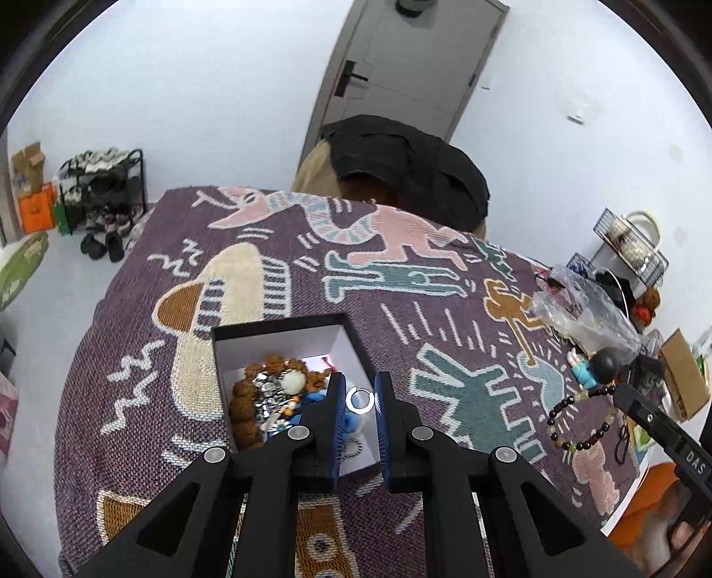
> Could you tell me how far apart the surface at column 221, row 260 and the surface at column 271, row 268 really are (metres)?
0.062
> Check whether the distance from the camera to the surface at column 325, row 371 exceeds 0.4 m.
No.
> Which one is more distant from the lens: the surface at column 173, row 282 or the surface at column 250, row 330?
surface at column 173, row 282
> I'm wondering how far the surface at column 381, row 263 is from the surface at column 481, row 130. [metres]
1.431
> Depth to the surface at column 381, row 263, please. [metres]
0.381
